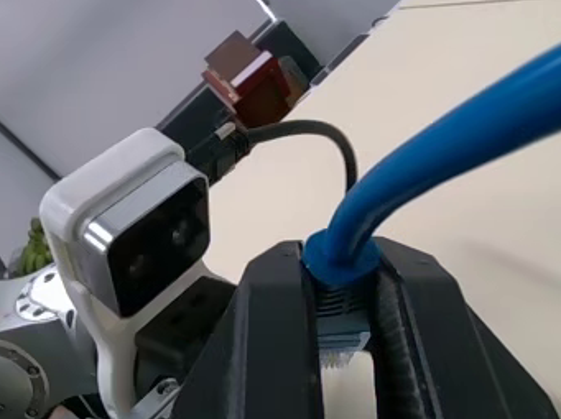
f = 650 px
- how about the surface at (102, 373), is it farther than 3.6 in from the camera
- yes
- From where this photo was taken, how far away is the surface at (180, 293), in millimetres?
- 222 mm
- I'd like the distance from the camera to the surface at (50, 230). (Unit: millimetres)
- 182 mm
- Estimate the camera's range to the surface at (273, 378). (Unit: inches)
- 2.5 in
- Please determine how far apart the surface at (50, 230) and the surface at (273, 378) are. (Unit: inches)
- 5.3 in
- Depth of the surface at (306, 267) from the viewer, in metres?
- 0.085 m
